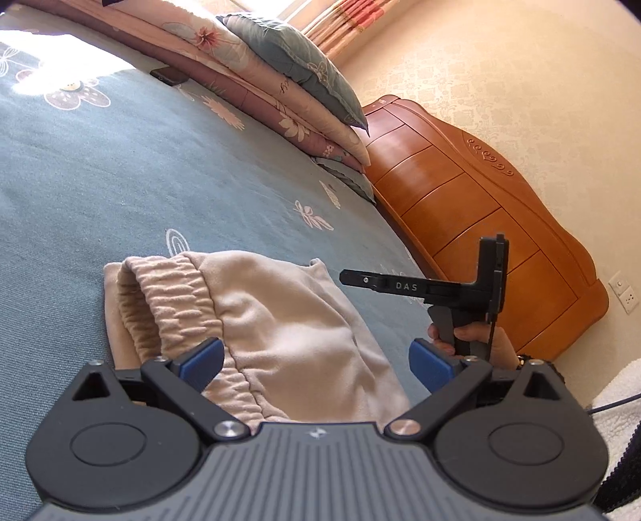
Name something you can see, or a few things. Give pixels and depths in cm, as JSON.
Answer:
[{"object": "beige trousers", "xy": [280, 332], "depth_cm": 22.0}]

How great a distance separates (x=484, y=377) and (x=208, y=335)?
141 millimetres

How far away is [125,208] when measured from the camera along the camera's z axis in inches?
9.21

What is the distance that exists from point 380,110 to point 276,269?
1786mm

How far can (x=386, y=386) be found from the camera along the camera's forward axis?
31.5 centimetres

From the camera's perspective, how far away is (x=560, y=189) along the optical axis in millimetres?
987

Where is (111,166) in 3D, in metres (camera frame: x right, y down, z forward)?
(-0.218, -0.111, 0.248)

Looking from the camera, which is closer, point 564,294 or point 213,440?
point 213,440

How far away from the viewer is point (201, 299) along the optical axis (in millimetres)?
170

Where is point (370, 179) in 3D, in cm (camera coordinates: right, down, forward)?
(27.4, -46.8, 146.7)

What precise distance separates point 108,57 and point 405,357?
0.85m

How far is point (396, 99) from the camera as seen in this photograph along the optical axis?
164.9 centimetres

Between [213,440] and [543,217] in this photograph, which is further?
[543,217]

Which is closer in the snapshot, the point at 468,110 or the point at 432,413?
the point at 432,413

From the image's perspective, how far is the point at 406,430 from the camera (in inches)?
2.37

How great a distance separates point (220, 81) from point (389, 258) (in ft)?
2.50

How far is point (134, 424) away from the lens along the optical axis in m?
0.06

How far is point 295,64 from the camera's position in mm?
790
